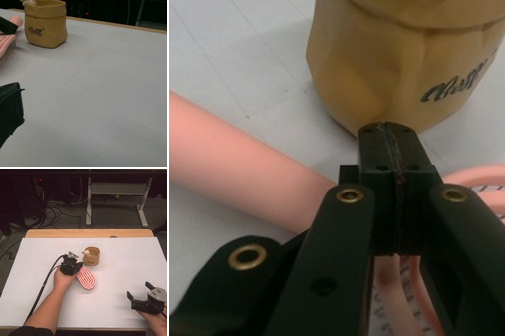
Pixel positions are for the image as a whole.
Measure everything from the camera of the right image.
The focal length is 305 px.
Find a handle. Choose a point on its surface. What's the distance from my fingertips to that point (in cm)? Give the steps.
Where the fingertips would meet: at (381, 155), depth ≈ 10.8 cm
Handle: at (203, 161), depth ≈ 9.6 cm
Forward = object depth - fingertip depth = 9.6 - 10.8 = -1.2 cm
Right of the fingertips ≈ -5.7 cm
Down from the fingertips ≈ 0.3 cm
Total distance = sqrt(forward^2 + right^2 + down^2) = sqrt((-1.2)^2 + (-5.7)^2 + 0.3^2) = 5.8 cm
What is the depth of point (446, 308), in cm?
7.1
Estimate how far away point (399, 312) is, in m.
0.089
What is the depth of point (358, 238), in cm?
6.2
